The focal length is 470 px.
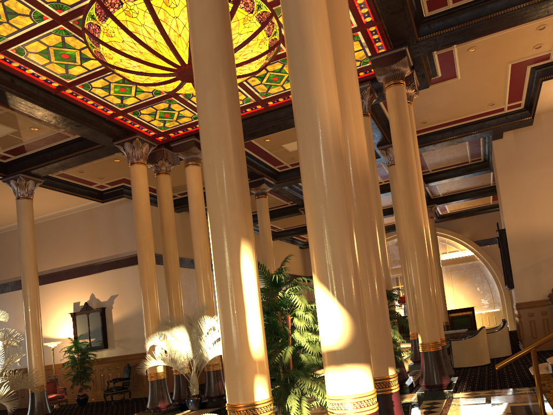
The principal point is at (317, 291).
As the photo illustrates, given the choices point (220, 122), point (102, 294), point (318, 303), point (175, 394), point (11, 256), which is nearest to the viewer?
point (318, 303)

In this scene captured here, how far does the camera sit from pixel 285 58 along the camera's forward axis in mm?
8303

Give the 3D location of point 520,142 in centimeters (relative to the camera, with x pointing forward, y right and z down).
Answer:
(1283, 561, -405)

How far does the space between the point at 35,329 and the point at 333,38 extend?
995cm

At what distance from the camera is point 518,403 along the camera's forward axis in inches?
255

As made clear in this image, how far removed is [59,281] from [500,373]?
13685mm

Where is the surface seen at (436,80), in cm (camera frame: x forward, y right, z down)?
(984, 252, -442)

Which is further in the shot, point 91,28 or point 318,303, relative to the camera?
point 91,28

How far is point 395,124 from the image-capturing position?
8.02 meters

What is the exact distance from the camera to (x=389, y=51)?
7924mm

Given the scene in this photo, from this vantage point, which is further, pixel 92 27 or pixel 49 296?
pixel 49 296

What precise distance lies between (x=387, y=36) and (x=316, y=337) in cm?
586

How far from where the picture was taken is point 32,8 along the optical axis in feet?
20.8

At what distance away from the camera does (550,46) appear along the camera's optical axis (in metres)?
9.09

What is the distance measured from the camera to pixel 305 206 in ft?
11.3

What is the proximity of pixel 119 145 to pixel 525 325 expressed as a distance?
11003 millimetres

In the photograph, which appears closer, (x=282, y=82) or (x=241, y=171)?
(x=241, y=171)

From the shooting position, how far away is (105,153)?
10.6 m

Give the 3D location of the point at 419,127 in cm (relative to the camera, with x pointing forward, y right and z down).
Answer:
(1224, 270, -426)

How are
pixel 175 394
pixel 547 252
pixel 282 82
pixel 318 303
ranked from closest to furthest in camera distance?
pixel 318 303, pixel 282 82, pixel 175 394, pixel 547 252

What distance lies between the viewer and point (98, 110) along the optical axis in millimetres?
9217

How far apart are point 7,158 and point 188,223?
6.35 metres

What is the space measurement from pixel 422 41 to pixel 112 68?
201 inches
